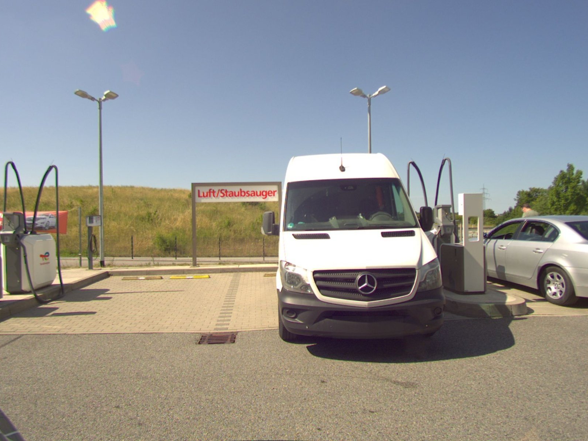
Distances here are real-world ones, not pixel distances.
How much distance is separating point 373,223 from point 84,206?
39.8 metres

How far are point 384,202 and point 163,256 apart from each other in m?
23.3

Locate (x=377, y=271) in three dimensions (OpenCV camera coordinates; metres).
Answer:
(0.86, 0.51, 3.82)

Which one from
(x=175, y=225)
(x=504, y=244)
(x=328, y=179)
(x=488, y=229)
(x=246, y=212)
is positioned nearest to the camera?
(x=328, y=179)

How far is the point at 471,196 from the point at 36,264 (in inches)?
313

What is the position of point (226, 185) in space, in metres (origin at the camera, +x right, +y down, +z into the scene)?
(-1.94, -0.98, 10.41)

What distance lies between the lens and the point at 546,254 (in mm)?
6547

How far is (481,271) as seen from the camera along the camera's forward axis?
6.20 metres

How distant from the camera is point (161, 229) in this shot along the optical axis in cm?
3302

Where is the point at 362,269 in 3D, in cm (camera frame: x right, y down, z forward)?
(69, 49, 380)

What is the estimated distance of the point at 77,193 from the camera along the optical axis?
48.6 metres

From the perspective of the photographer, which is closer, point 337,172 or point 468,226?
point 337,172

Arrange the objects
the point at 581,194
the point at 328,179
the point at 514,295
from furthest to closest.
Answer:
1. the point at 581,194
2. the point at 514,295
3. the point at 328,179

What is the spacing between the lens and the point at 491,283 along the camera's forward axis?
6.26 meters

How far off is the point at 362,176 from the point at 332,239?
1.44m

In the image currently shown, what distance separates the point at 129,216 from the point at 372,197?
34857mm

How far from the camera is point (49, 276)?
7234 millimetres

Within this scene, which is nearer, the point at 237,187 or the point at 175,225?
the point at 237,187

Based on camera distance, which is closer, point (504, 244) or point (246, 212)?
point (504, 244)

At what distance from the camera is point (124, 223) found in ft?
113

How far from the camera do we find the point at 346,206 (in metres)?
6.19

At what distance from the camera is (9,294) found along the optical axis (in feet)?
21.2

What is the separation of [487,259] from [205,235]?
29.1 metres
